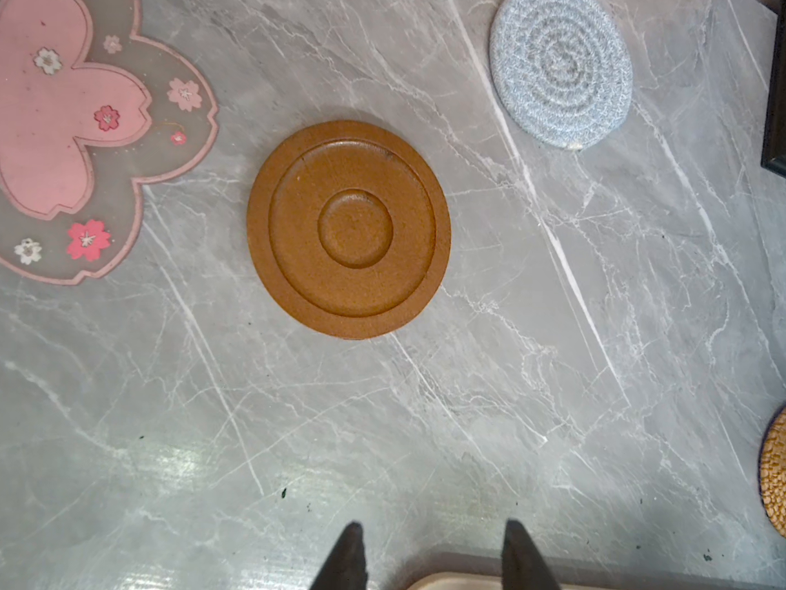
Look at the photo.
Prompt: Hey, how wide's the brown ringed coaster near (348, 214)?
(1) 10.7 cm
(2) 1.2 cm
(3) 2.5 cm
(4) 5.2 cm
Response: 1

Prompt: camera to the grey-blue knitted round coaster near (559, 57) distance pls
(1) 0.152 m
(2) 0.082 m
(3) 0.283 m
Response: 3

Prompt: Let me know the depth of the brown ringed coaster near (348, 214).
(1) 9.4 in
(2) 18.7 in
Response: 1

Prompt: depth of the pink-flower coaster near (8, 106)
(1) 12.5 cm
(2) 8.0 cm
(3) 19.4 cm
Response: 3

